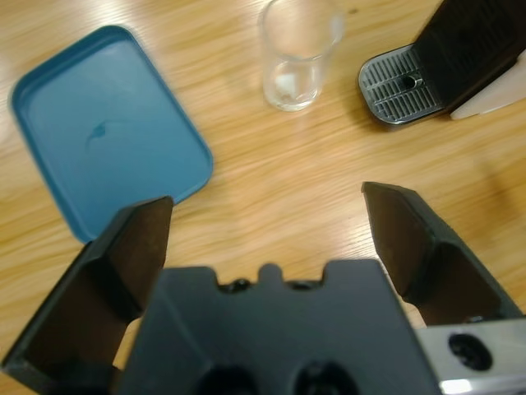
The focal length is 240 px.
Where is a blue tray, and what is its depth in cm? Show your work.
Pixel: (113, 143)
Edges: (42, 173), (172, 95)
Size in the image = sqrt((172 - 42)^2 + (173 - 95)^2) = 152 px
Physical size: about 17.0 cm
Depth = focal length * physical size / size in the image = 240 * 17.0 / 152 = 26.8 cm
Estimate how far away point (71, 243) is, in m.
0.266
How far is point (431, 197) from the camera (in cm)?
27.4
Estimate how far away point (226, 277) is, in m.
0.262
